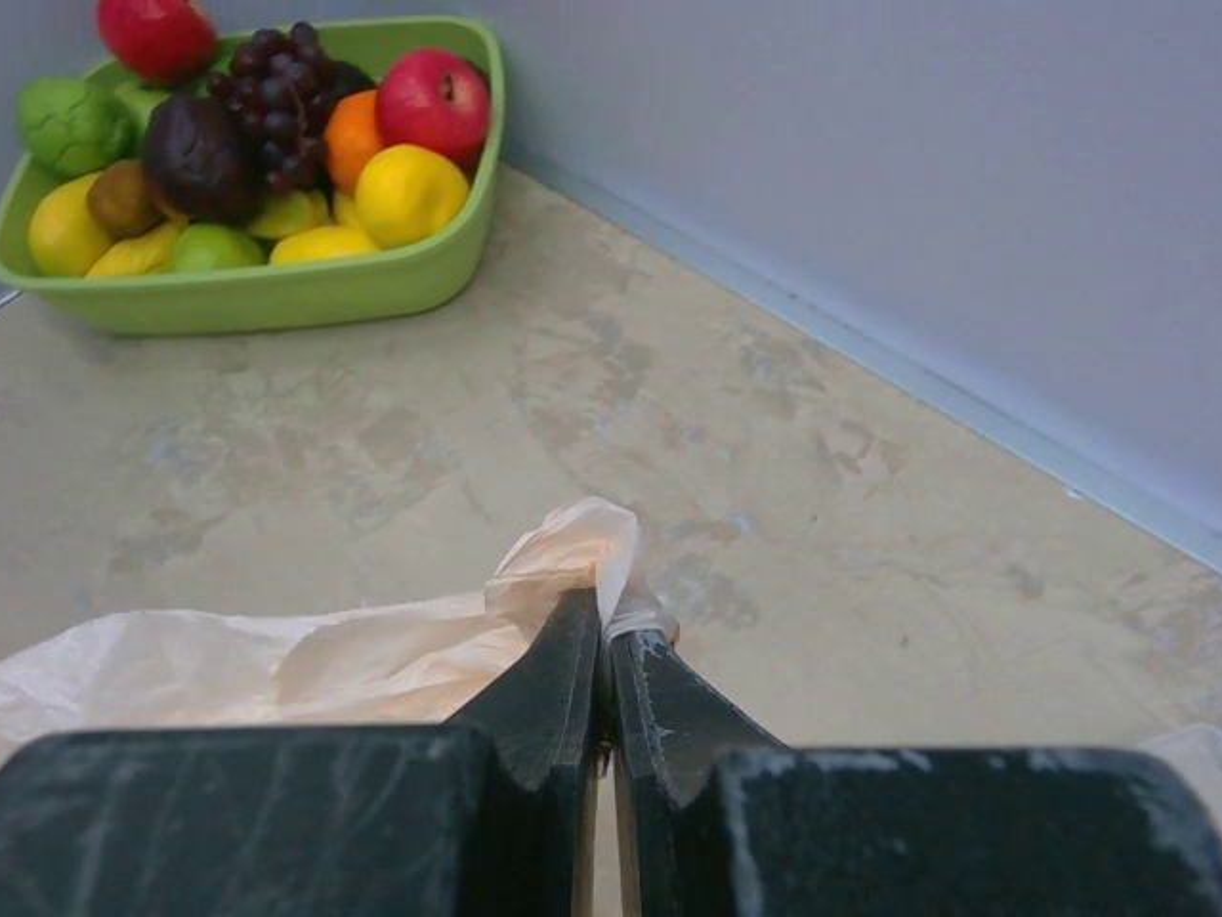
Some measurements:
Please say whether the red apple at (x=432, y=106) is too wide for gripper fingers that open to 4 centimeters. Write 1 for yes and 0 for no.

1

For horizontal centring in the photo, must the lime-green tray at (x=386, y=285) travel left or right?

Right

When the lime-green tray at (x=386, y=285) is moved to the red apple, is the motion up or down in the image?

Up

